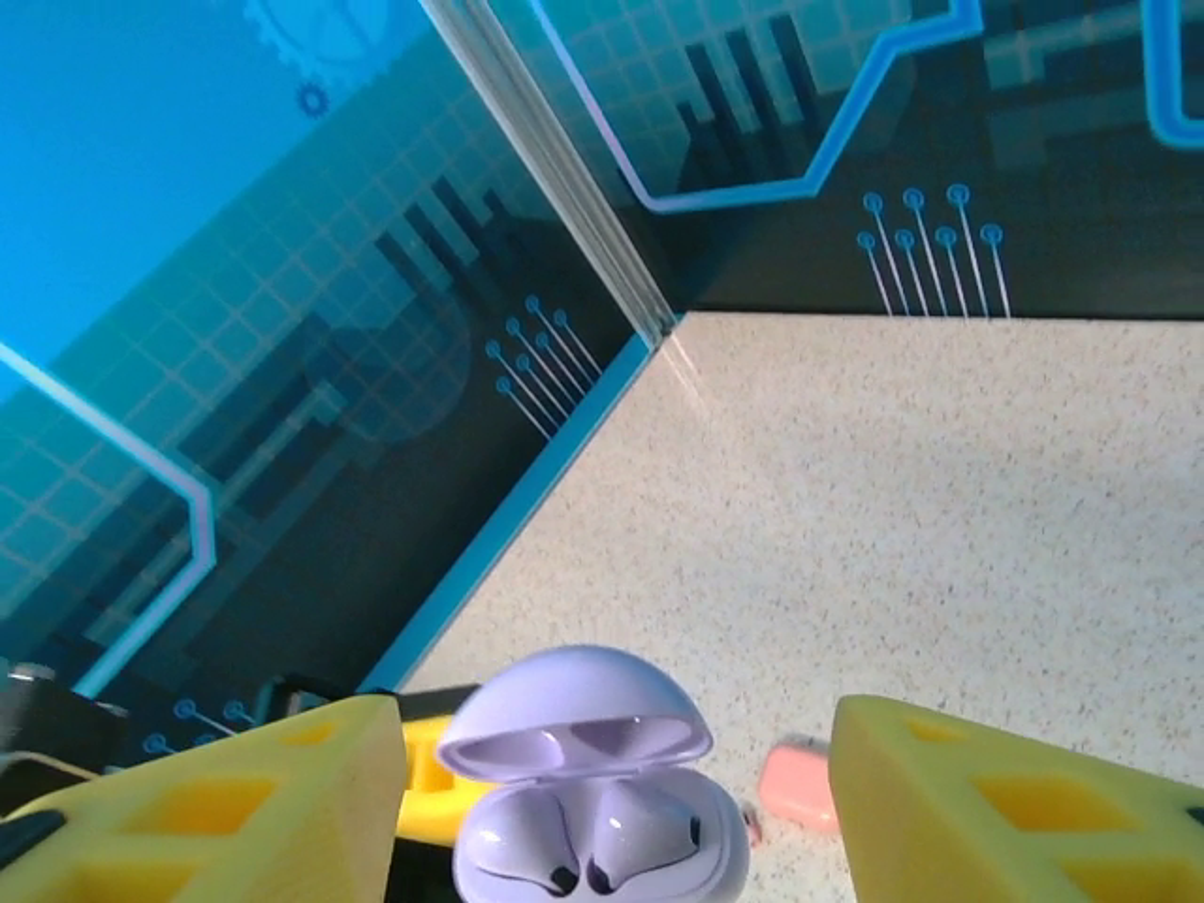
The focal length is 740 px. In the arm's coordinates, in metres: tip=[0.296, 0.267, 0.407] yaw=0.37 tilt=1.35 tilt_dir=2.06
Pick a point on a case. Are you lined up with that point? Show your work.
Case: at (602, 828)
Where the gripper would land if it went straight down: (732, 838)
Gap right in the picture ≈ -0.018 m
Gap up in the picture ≈ 0.001 m
Picture right, in the arm's axes = (cos(yaw), sin(yaw)) = (cos(0.37), sin(0.37)) = (0.932, 0.362)
Picture up, in the arm's axes = (-sin(yaw), cos(yaw)) = (-0.362, 0.932)
Move = gap right × picture right + gap up × picture up = -0.018 × (0.932, 0.362) + 0.001 × (-0.362, 0.932) = (-0.017, -0.006) m
New position = tip + move = (0.296, 0.267) + (-0.017, -0.006) = (0.279, 0.261) m
Distance to move = √((-0.017)² + (-0.006)²) = 0.018 m
Lined up (within 0.02 m)? 0.018 < 0.02, so yes
